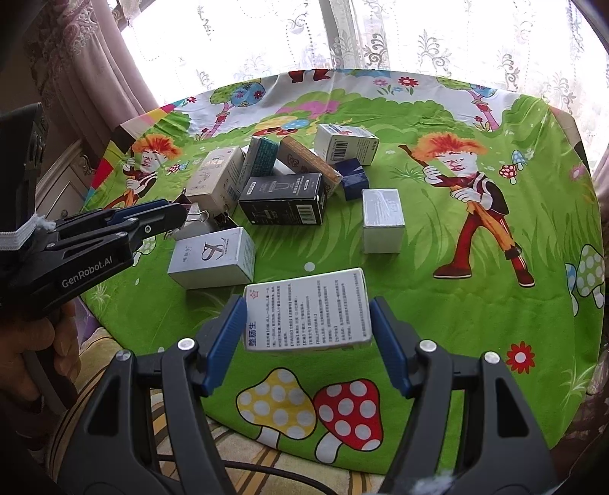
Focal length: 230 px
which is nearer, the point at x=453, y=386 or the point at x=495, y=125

point at x=453, y=386

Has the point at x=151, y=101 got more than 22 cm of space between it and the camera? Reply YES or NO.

YES

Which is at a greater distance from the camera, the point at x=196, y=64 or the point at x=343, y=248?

point at x=196, y=64

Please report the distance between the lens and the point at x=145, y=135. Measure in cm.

42.9

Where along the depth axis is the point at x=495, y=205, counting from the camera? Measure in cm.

21.1

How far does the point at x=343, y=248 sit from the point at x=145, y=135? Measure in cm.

54.1

